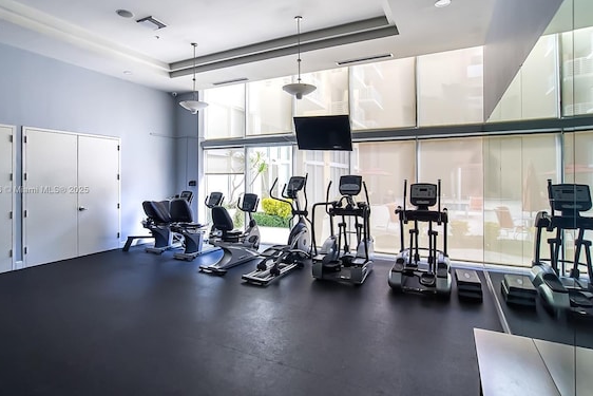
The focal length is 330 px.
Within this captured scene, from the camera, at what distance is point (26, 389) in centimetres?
261

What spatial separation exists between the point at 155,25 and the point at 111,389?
5.20m

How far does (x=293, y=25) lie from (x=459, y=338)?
5.09m

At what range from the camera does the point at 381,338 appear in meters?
3.52

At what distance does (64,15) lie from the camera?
5.12 meters

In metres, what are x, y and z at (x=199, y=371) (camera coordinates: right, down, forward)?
(-0.83, 1.48, 2.89)

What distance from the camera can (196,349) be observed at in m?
3.28

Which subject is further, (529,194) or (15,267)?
(15,267)

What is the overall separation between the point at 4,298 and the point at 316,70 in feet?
21.3

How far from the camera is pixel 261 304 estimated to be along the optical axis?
4.46m

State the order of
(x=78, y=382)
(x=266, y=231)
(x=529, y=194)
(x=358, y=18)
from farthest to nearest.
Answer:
(x=266, y=231) → (x=358, y=18) → (x=529, y=194) → (x=78, y=382)

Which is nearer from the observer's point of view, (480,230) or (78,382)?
(78,382)

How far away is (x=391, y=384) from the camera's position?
272 cm

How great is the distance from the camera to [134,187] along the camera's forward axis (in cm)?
810

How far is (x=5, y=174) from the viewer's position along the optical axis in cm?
573

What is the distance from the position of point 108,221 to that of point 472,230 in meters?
7.65

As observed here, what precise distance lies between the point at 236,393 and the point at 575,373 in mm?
2280

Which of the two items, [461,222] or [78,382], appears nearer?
[78,382]

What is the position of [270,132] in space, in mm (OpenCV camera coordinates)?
(-628, -1579, 8004)

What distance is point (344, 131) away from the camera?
19.3 ft

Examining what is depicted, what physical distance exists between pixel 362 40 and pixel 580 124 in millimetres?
3839

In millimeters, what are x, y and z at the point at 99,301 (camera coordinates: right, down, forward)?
(-2667, 1397, 4513)

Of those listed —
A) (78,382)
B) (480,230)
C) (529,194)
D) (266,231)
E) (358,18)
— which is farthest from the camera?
(266,231)
